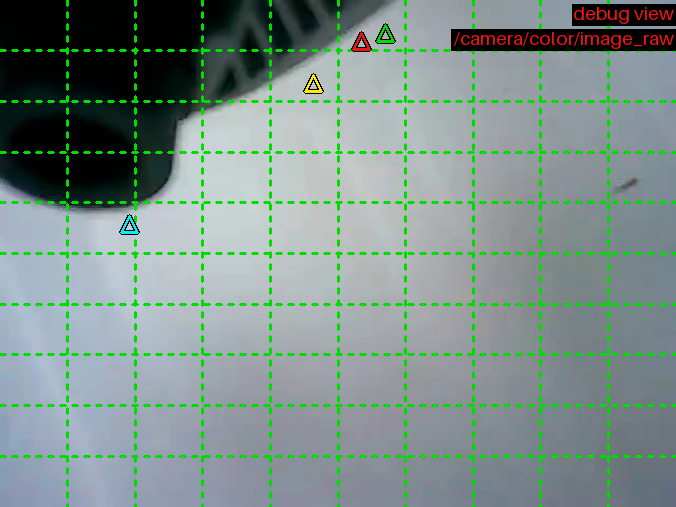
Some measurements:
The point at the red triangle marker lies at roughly 7 in from the camera.
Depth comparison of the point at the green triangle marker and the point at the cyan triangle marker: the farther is the point at the cyan triangle marker.
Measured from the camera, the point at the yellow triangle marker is 7 in away.
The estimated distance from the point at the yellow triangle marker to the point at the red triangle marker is 1 in.
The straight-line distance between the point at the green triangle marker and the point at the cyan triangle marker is 5 in.
